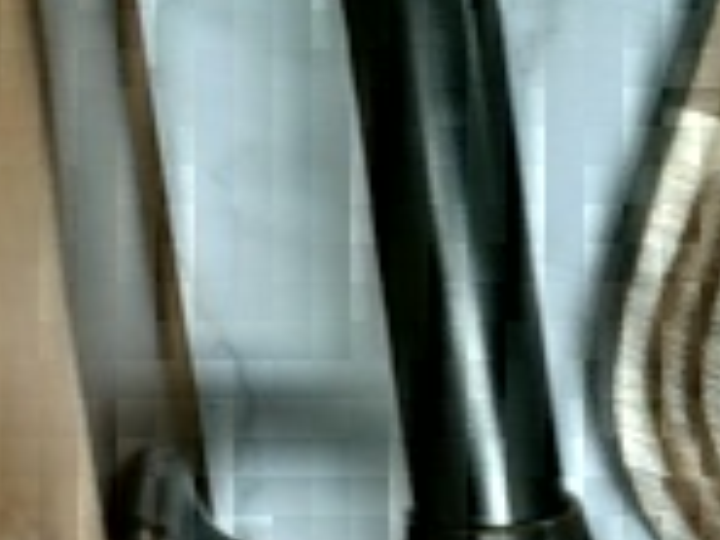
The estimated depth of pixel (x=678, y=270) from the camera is 279 millimeters.
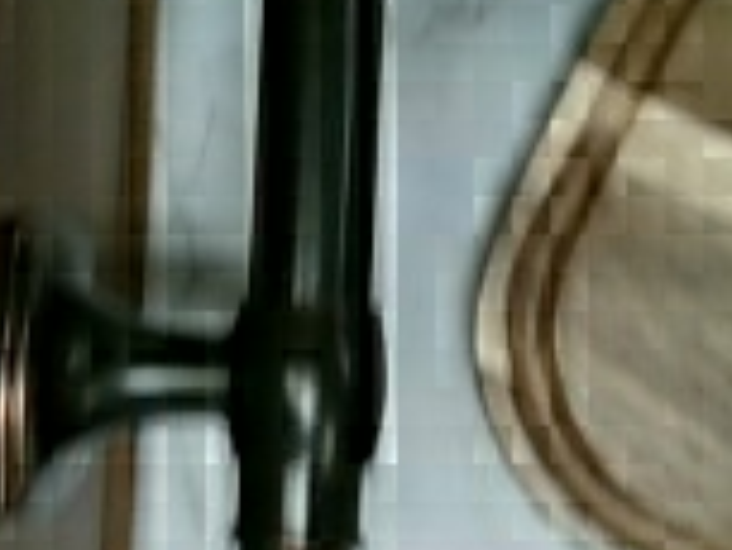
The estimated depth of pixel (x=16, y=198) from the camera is 245 millimeters.
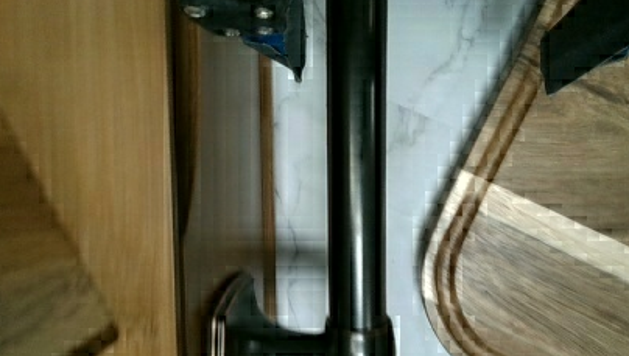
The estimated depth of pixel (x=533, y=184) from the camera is 223 millimeters.
